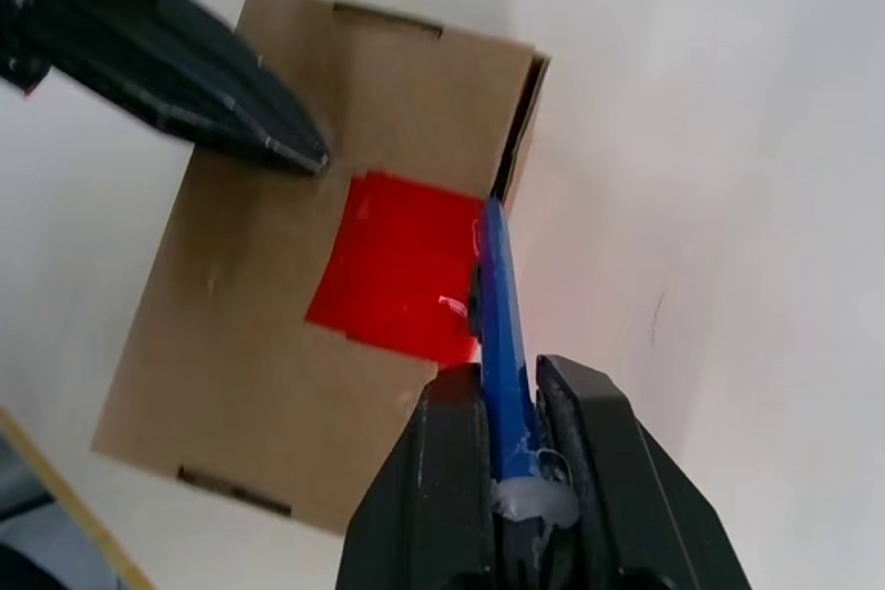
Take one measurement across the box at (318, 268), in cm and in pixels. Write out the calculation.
True size ≈ 12.8 cm
Opposite edges: (237, 498), (407, 17)
Size in pixels = √((407 − 237)² + (498 − 17)²) = 510 px
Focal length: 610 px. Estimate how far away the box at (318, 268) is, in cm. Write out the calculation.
Depth = focal length × true size ÷ size in pixels = 610 × 12.8 ÷ 510 = 15.3 cm
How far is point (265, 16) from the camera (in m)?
0.164
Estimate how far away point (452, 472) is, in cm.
6.5
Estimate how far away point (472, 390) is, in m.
0.080
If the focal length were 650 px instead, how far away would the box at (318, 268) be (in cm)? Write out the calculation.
Depth = focal length × true size ÷ size in pixels = 650 × 12.8 ÷ 510 = 16.3 cm
